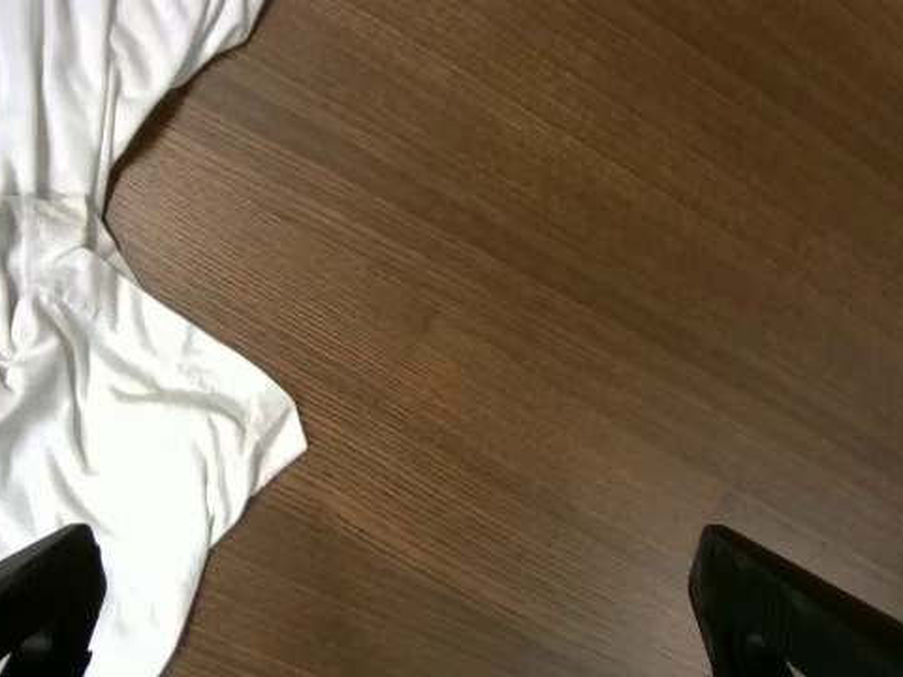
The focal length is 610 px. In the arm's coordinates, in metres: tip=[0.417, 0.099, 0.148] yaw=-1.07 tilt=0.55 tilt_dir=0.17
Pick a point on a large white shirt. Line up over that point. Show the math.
Large white shirt: pixel (27, 405)
Spot straight below the gripper: (322, 443)
Gap right in the picture: about -0.105 m
Gap up in the picture: about 0.016 m
Picture right, in the arm's axes = (cos(yaw), sin(yaw)) = (cos(-1.07), sin(-1.07)) = (0.480, -0.877)
Picture up, in the arm's axes = (-sin(yaw), cos(yaw)) = (0.877, 0.480)
Move = gap right * picture right + gap up * picture up = -0.105 * (0.480, -0.877) + 0.016 * (0.877, 0.480) = (-0.036, 0.100) m
Target = tip + move = (0.417, 0.099) + (-0.036, 0.100) = (0.381, 0.199) m
Length of the move = sqrt((-0.036)^2 + 0.100^2) = 0.106 m
Lined up before moving (within 0.02 m)? 0.106 >= 0.02, so no
